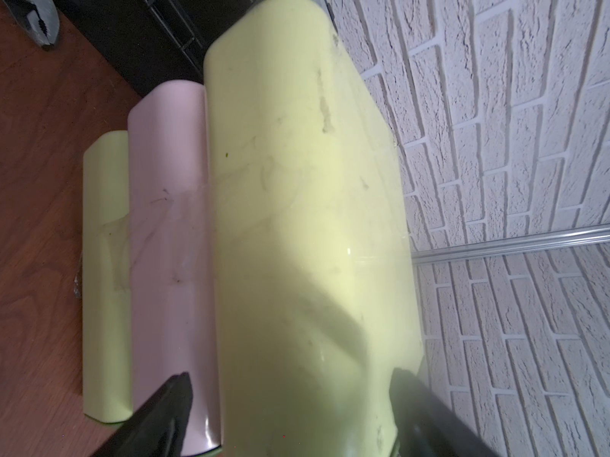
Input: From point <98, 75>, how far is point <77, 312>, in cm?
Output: Just about 21.6 cm.
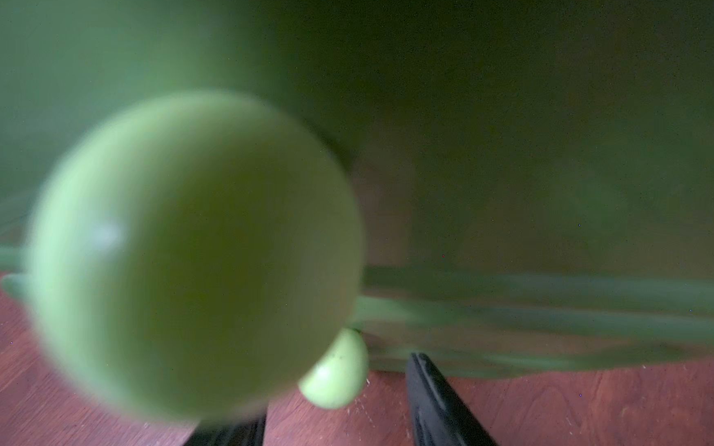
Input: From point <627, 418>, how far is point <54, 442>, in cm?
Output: Just about 34.8 cm.
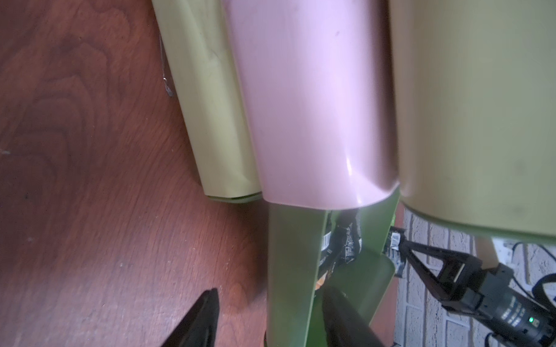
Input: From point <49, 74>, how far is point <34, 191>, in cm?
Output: Just about 6.6 cm.
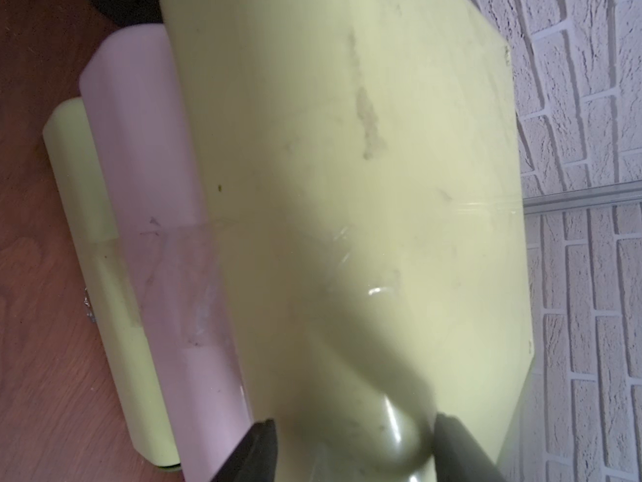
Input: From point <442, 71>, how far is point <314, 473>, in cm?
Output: Just about 12.5 cm.
